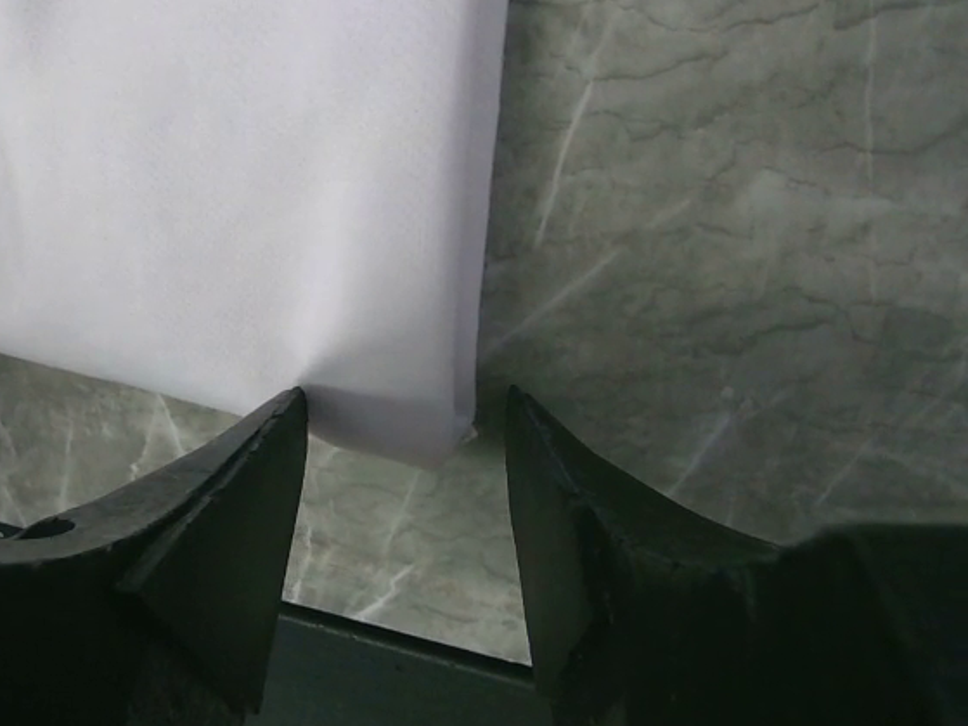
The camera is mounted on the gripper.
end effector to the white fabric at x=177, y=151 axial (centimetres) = 4
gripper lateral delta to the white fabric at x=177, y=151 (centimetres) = left 5
